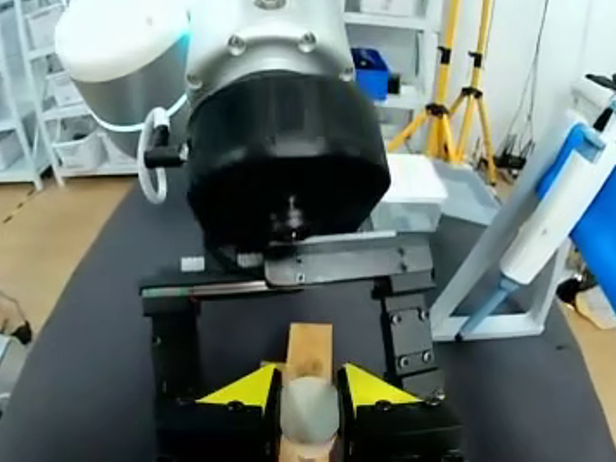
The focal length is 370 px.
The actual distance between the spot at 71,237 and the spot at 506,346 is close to 2.01m.
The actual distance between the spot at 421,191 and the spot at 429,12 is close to 1.76m.
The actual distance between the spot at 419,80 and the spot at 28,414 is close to 2.26m.
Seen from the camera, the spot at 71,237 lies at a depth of 1.69m.
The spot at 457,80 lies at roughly 2.04m from the camera.
